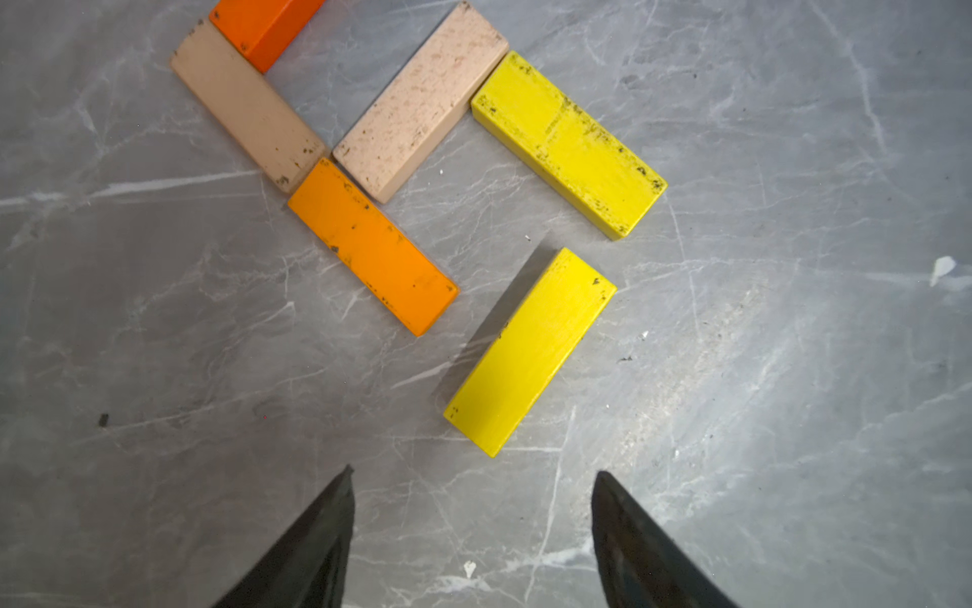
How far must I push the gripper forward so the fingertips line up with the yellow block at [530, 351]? roughly 2.5 inches
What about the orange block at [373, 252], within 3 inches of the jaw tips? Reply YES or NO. NO
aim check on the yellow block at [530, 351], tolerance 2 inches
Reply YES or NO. YES
